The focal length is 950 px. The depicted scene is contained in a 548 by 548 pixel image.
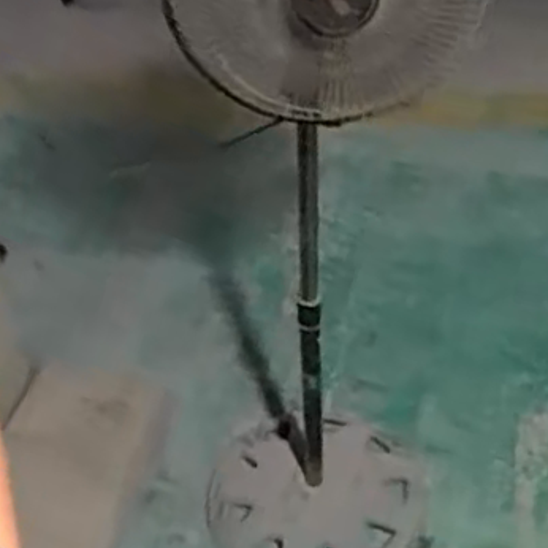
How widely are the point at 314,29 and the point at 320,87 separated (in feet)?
0.196

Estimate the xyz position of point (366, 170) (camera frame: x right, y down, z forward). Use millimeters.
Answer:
(193, -215, 1960)

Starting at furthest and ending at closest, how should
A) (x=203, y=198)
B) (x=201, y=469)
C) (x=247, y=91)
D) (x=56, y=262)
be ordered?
(x=203, y=198) → (x=56, y=262) → (x=201, y=469) → (x=247, y=91)

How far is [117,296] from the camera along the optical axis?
70.13 inches

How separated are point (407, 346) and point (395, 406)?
13.2 cm

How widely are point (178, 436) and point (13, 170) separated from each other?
1045mm

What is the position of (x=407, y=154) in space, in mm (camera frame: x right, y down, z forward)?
(284, -253, 1996)

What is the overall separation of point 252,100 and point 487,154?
1.227m

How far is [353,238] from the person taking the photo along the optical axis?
1786mm

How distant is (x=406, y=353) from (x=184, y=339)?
385mm

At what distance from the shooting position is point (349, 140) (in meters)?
2.032

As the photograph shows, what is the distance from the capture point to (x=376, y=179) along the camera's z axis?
192.8 centimetres

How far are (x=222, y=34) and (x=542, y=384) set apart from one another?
0.959m

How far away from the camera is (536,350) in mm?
1579

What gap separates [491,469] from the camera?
1414 mm

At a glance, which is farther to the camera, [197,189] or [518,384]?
[197,189]

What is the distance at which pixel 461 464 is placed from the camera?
1.422 meters

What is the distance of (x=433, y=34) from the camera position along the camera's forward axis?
31.73 inches

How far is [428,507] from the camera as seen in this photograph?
4.443 feet

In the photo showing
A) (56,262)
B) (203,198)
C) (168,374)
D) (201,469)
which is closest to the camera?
(201,469)

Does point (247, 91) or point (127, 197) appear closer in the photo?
point (247, 91)

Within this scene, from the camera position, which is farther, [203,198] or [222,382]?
[203,198]

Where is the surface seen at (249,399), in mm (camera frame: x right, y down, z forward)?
(-38, 197, 1531)
